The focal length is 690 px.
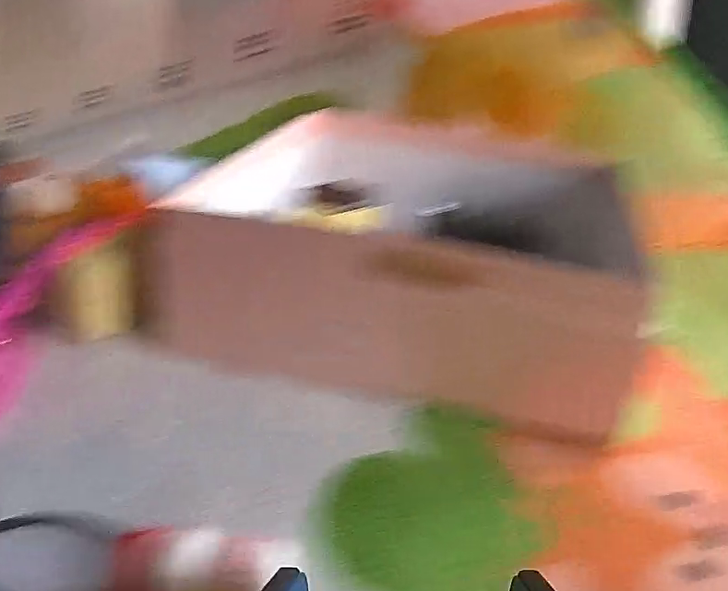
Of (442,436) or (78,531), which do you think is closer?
(78,531)

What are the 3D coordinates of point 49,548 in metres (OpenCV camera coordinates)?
(-0.104, 0.077, 0.195)

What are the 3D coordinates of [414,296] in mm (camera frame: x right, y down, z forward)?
(19, 0, 262)

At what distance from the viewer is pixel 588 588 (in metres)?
0.20

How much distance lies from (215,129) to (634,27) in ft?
1.23

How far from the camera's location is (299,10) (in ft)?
1.99

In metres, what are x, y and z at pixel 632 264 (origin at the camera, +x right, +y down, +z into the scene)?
(0.124, -0.018, 0.305)

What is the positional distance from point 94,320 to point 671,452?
25.9cm

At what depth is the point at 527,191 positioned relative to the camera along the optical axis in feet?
1.37

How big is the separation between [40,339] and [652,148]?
429mm

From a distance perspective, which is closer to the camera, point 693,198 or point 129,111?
point 693,198

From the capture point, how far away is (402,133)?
42.5cm

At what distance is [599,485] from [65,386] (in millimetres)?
223

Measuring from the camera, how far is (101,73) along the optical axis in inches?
27.39

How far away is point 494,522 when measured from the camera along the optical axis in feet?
0.73

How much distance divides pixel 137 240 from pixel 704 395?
0.28 metres

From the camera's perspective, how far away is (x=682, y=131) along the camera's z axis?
475 millimetres

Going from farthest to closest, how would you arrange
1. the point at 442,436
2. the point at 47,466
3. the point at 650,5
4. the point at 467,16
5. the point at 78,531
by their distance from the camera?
the point at 650,5 > the point at 467,16 > the point at 442,436 > the point at 47,466 > the point at 78,531

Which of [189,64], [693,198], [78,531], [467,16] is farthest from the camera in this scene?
[189,64]

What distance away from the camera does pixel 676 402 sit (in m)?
0.30

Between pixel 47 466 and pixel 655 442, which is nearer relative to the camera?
pixel 47 466

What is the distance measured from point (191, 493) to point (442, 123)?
404mm

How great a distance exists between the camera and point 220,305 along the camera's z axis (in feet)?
0.92
